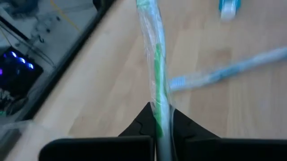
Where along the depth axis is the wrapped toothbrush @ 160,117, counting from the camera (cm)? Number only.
8.0
